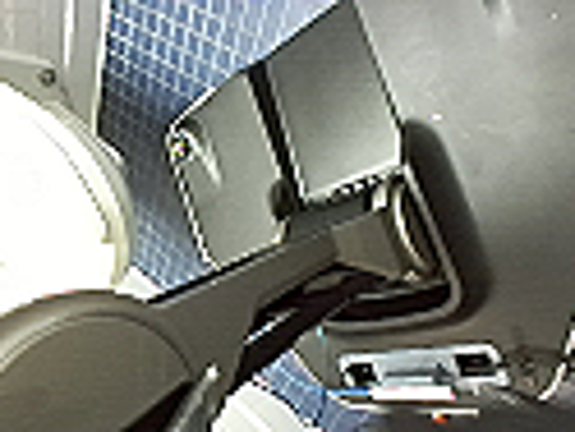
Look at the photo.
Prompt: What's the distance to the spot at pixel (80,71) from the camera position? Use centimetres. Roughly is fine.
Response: Estimated at 117 centimetres.

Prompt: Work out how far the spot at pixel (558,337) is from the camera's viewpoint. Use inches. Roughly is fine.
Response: About 17 inches from the camera.

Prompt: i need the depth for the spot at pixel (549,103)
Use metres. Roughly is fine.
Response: Around 0.40 metres.

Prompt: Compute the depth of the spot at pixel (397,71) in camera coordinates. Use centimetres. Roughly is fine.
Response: Approximately 48 centimetres.

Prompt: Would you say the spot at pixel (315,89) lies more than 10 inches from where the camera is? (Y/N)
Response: Y.

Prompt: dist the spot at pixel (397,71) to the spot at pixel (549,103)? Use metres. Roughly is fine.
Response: Just about 0.16 metres.

